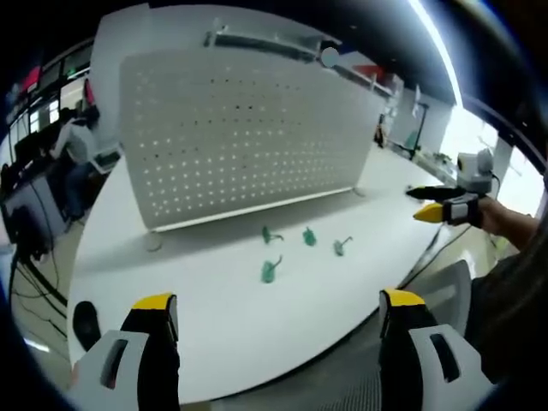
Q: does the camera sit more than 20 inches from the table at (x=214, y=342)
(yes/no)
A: no
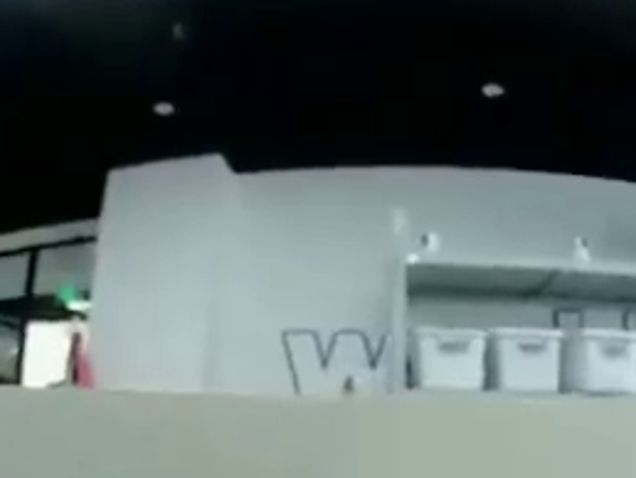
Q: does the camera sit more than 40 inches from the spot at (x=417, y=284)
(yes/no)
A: yes
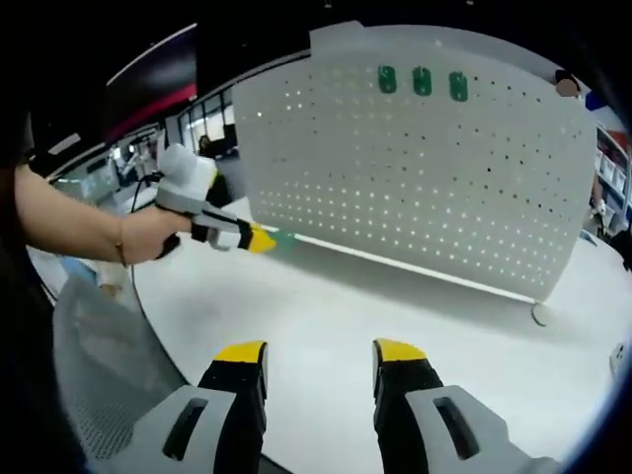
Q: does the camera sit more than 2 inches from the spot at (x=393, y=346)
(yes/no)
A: yes
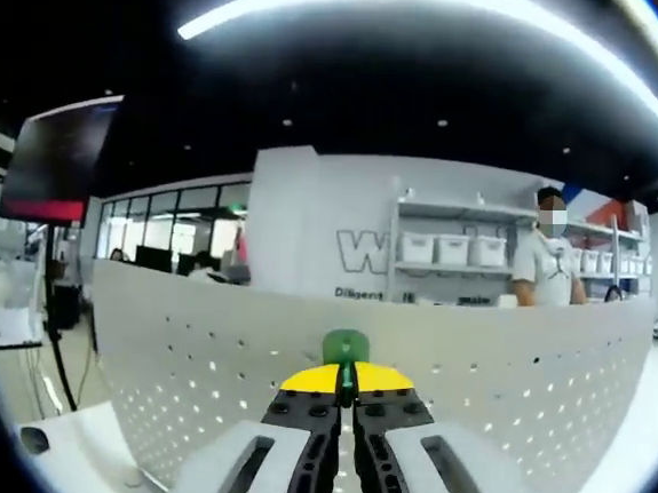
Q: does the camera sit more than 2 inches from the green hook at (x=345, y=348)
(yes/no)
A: yes
